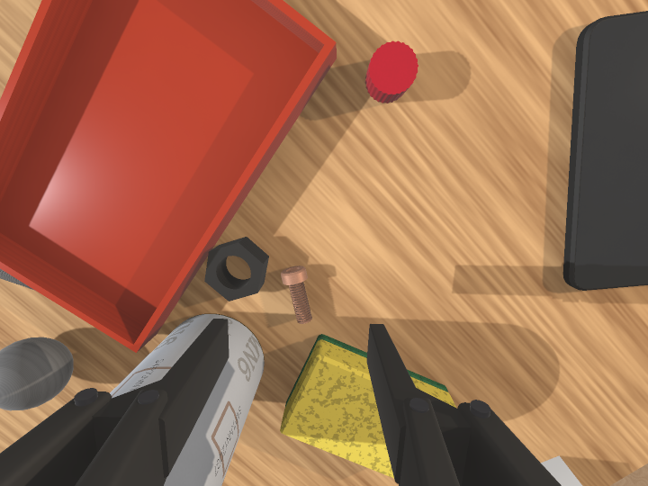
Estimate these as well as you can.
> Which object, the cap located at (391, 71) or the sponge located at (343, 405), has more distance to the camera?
sponge
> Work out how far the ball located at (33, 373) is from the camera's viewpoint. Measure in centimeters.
18.6
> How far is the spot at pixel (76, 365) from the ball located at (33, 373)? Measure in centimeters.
3.8
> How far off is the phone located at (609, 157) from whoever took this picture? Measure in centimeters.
17.0
